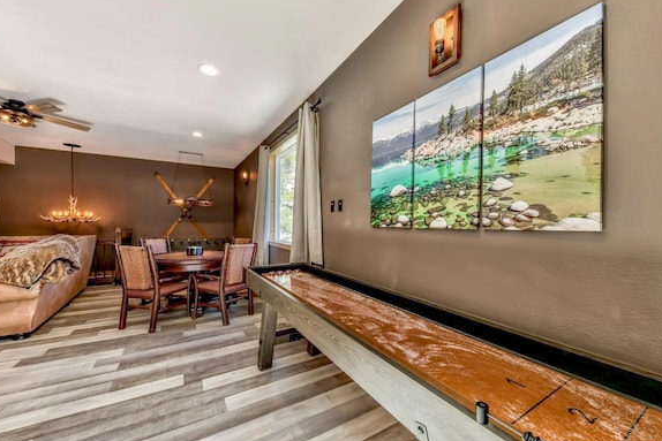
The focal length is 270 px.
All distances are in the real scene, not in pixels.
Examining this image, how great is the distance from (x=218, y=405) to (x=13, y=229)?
6775mm

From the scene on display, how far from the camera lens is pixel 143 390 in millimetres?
1897

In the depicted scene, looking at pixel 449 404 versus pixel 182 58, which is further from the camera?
pixel 182 58

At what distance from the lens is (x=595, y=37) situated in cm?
99

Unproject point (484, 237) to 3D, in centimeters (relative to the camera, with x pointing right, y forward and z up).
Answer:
(78, 134, -9)

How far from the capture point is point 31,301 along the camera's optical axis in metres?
2.76

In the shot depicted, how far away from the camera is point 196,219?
22.6 ft

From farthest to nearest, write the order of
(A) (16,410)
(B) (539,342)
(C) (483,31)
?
1. (A) (16,410)
2. (C) (483,31)
3. (B) (539,342)

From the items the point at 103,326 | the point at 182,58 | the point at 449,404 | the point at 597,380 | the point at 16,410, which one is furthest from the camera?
the point at 103,326

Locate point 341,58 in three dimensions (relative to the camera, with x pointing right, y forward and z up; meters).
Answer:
(0.11, 2.50, 1.51)

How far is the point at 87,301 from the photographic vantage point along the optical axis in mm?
4032

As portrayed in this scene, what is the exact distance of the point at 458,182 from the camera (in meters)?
1.44

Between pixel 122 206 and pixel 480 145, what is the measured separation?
7.31m

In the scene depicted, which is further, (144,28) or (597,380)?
(144,28)

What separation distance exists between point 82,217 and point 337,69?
20.0ft

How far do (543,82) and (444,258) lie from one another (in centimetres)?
94

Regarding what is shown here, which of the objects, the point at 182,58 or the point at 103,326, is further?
the point at 103,326

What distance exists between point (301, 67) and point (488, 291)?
251cm

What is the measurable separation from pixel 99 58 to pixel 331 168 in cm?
234

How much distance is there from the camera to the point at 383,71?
2.06 m

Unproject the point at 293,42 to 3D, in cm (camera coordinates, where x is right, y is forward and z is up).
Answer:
(-31, 227, 150)

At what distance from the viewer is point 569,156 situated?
3.36 feet

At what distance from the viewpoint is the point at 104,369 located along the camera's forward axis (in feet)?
7.11
